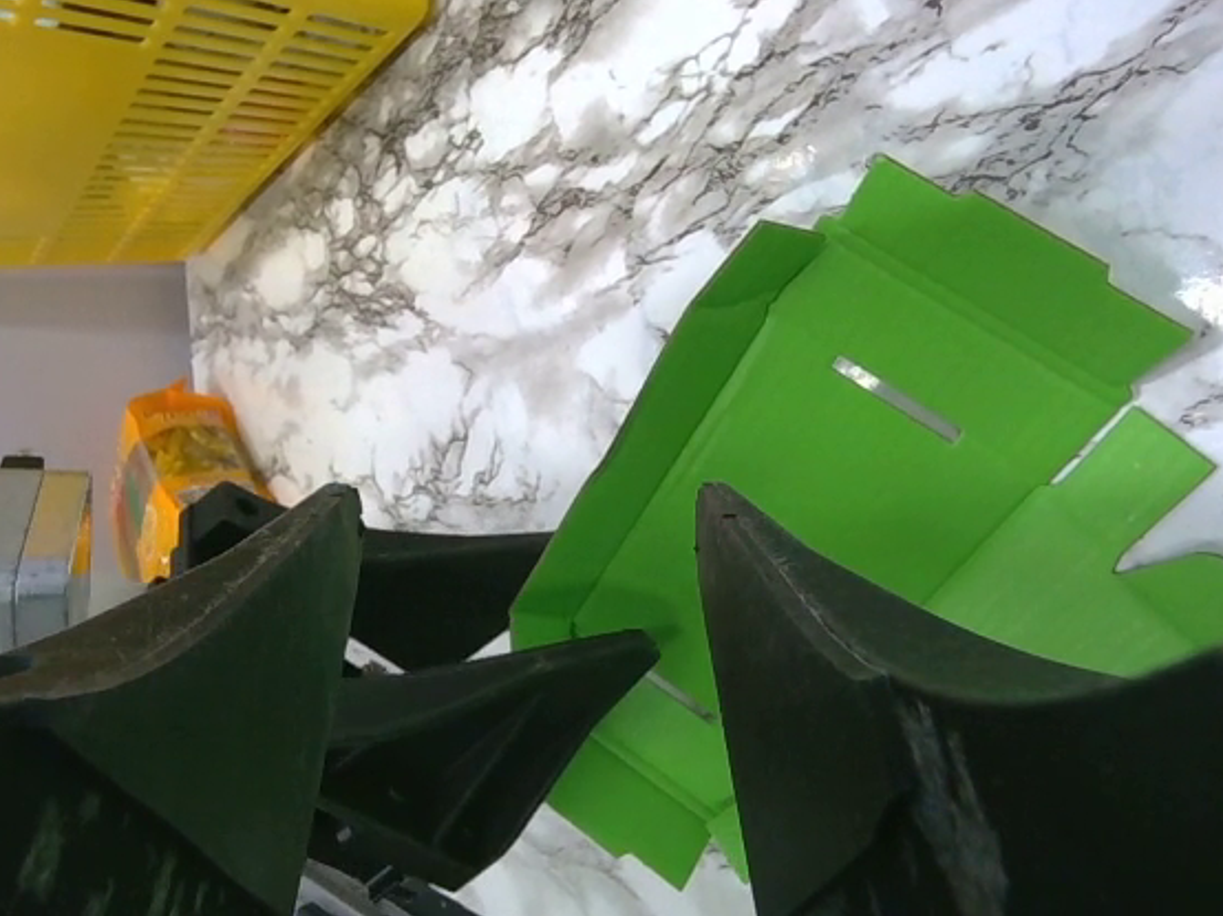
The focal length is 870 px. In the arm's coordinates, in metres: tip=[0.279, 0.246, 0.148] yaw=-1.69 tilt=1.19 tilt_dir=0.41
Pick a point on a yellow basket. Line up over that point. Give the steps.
Yellow basket: pixel (96, 45)
Spot straight below the gripper: (888, 480)
Error right in the image ≈ -0.279 m
Error up in the image ≈ 0.182 m
Image right, in the arm's axes = (cos(yaw), sin(yaw)) = (cos(-1.69), sin(-1.69)) = (-0.119, -0.993)
Image up, in the arm's axes = (-sin(yaw), cos(yaw)) = (0.993, -0.119)
Move = error right * image right + error up * image up = -0.279 * (-0.119, -0.993) + 0.182 * (0.993, -0.119) = (0.214, 0.255) m
New position = tip + move = (0.279, 0.246) + (0.214, 0.255) = (0.493, 0.501) m
Length of the move = sqrt(0.214^2 + 0.255^2) = 0.333 m
Already lined up (within 0.02 m)? 0.333 >= 0.02, so no
